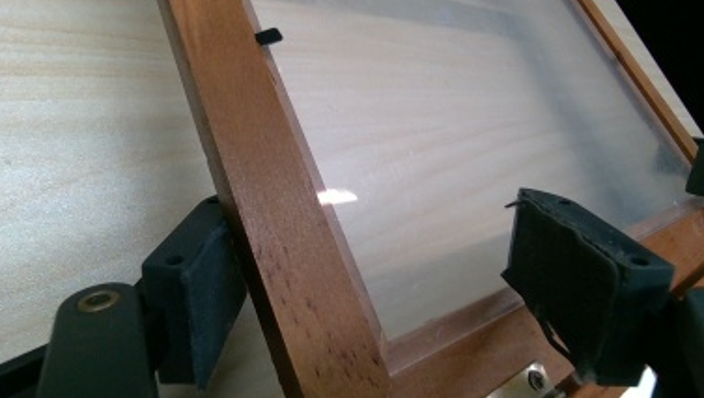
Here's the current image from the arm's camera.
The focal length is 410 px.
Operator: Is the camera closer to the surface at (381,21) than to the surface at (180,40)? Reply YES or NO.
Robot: NO
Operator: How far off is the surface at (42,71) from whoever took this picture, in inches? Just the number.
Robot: 4.3
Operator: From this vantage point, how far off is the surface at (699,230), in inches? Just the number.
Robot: 7.0
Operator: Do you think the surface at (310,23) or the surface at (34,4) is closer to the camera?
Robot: surface at (34,4)
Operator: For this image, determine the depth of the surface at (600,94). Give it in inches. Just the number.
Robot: 12.3
